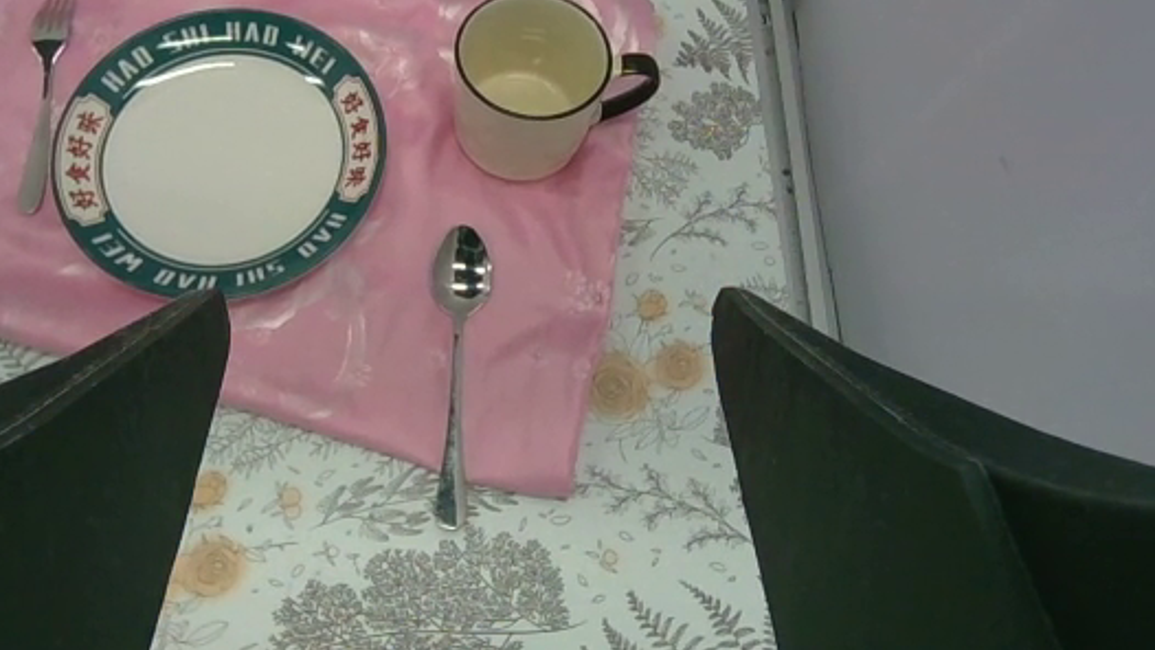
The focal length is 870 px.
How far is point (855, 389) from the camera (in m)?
0.096
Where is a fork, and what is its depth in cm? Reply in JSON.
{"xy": [51, 23], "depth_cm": 57.1}
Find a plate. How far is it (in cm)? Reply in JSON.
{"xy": [222, 143], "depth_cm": 54.0}
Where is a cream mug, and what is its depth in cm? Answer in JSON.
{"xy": [534, 62], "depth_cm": 55.2}
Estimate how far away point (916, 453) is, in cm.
8.0
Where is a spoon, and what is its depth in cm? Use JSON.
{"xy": [462, 271], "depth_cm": 50.6}
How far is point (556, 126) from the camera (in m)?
0.478
